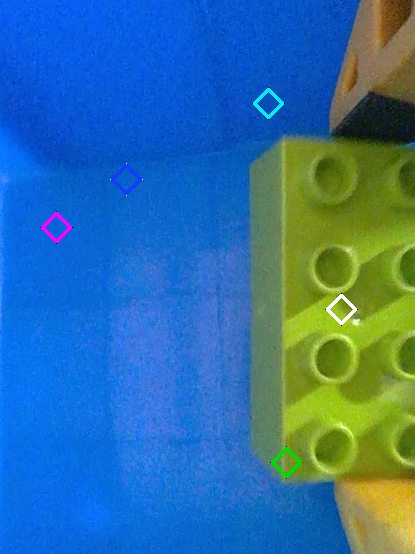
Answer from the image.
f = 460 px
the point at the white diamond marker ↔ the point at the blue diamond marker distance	0.091 meters.
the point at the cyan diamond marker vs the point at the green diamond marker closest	The point at the green diamond marker.
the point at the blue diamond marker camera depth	0.151 meters.
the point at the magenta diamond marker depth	0.151 meters.
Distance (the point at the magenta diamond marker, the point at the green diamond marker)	0.107 meters.
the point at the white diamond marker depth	0.086 meters.
